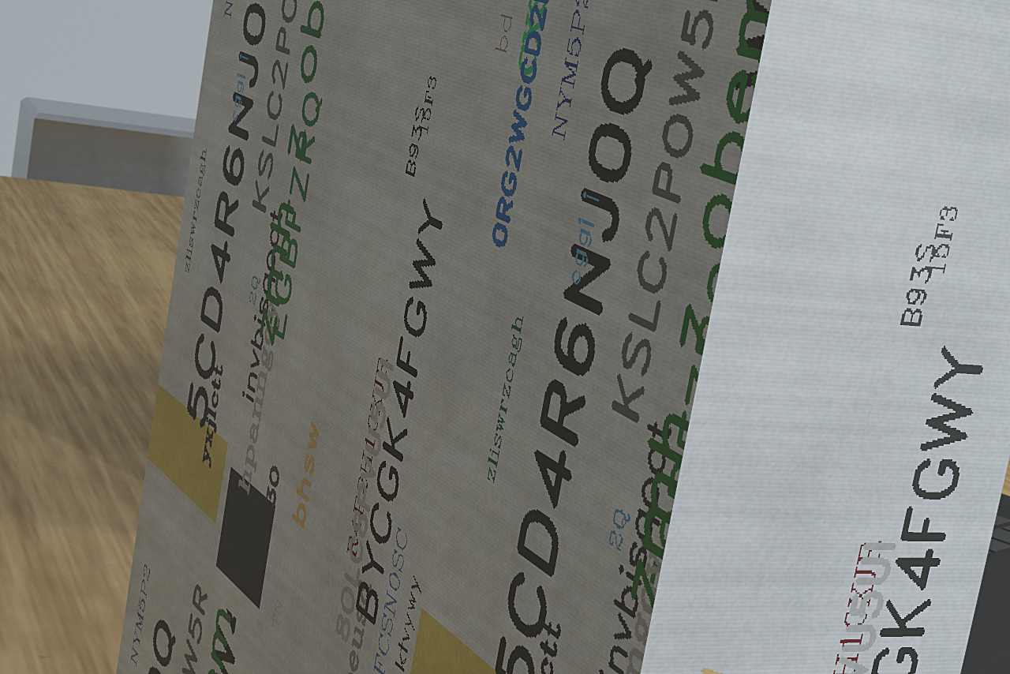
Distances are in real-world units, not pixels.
Going straight from the spot at <747, 511> to the spot at <940, 552> covers 36 mm.
Going straight from the spot at <803, 412> to the spot at <357, 537> covers 105 mm.
Going straight from the spot at <886, 201> to the spot at <548, 252> covers 53 mm.
